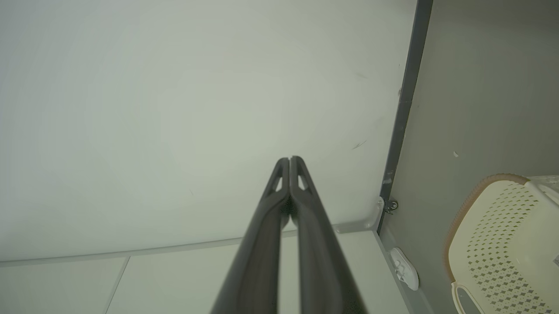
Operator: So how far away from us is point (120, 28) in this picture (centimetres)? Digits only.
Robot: 49.3
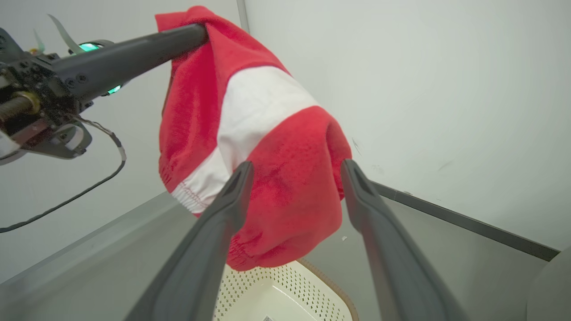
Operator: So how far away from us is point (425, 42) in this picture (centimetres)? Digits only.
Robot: 46.7
